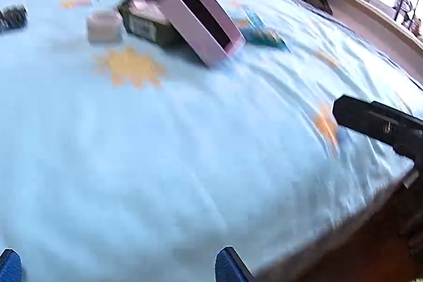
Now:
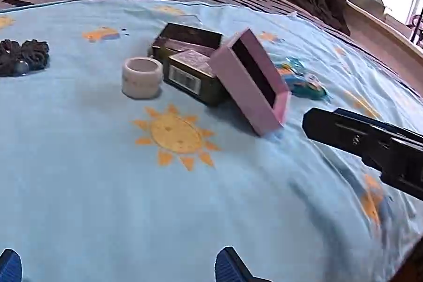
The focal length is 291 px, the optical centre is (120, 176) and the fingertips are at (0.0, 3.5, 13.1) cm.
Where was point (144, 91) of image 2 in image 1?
[104, 37]
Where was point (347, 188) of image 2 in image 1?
[298, 110]
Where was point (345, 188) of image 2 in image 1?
[295, 109]
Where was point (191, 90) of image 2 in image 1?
[149, 37]
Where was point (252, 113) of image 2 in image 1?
[200, 48]
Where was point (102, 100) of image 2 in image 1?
[70, 48]
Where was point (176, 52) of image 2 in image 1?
[137, 8]
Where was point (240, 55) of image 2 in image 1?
[191, 4]
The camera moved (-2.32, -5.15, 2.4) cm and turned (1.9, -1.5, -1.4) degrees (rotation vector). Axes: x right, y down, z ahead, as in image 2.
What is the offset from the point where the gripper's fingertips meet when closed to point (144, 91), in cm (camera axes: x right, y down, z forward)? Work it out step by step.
In image 1: (104, 37)
Lens distortion: too large to triangulate
Depth by eye ≈ 23.2 cm
Right of the camera ≈ 2.0 cm
Down from the camera ≈ -7.0 cm
From the fingertips = (right, down, depth) - fingertips = (2.0, -7.0, 23.2) - (0.0, 3.5, 13.1) = (2.0, -10.5, 10.1) cm
Would the fingertips close on that exact spot? no
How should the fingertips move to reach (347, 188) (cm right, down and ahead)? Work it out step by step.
In image 1: (298, 110)
Lens distortion: too large to triangulate
Depth by eye ≈ 17.2 cm
Right of the camera ≈ 17.4 cm
Down from the camera ≈ 0.9 cm
From the fingertips = (right, down, depth) - fingertips = (17.4, 0.9, 17.2) - (0.0, 3.5, 13.1) = (17.4, -2.6, 4.1) cm
Would the fingertips close on that exact spot? no
